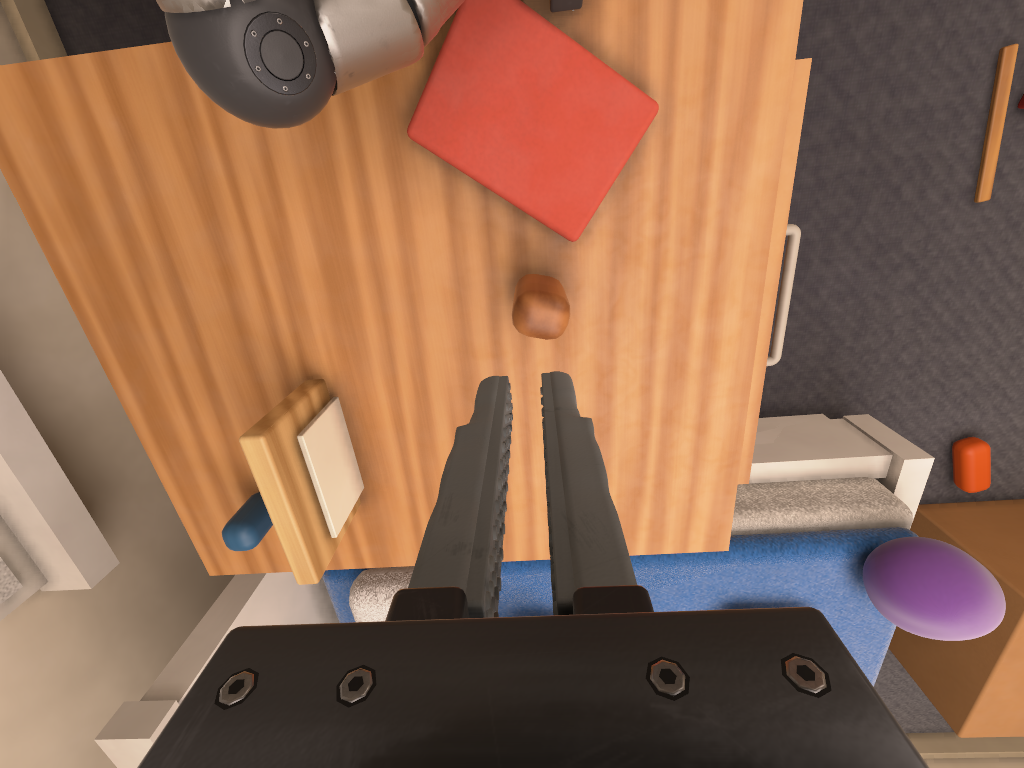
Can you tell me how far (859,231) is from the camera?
51.79 inches

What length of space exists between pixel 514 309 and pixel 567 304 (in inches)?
2.12

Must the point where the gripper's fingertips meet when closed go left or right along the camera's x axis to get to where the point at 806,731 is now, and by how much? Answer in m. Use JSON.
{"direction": "right", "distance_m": 0.024}

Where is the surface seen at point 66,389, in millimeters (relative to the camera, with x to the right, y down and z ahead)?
(-1191, 15, 1164)

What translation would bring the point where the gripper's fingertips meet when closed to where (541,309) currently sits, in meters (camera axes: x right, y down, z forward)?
(0.024, -0.077, 0.262)

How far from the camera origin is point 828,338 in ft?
4.767

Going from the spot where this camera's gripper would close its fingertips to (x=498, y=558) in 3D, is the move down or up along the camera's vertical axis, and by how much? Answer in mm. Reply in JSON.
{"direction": "down", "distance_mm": 35}

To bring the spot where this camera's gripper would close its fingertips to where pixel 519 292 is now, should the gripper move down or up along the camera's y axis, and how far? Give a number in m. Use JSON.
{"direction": "up", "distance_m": 0.099}

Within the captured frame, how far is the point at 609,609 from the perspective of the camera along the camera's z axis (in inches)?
2.70

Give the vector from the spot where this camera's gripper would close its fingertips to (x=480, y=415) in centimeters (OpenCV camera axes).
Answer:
(-1.5, 0.6, -3.2)

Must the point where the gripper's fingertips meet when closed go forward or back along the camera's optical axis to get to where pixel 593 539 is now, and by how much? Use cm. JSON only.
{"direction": "back", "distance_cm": 8.4}

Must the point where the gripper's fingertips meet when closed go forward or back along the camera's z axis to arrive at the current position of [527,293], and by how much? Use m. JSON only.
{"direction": "forward", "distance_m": 0.268}

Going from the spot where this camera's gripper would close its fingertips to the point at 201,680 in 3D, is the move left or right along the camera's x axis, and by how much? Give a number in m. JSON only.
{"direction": "left", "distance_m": 0.045}

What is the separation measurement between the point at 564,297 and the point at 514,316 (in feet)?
0.178

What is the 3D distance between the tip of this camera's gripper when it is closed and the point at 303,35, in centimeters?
24.6

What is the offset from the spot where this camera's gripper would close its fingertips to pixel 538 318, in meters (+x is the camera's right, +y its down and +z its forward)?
(0.021, -0.069, 0.265)

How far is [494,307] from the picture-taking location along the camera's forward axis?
1.844 feet

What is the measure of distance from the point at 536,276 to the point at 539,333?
0.100 m

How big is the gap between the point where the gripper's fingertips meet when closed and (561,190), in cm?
38.1

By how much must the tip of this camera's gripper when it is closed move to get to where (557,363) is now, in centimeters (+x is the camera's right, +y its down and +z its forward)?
(5.6, -3.2, 42.2)
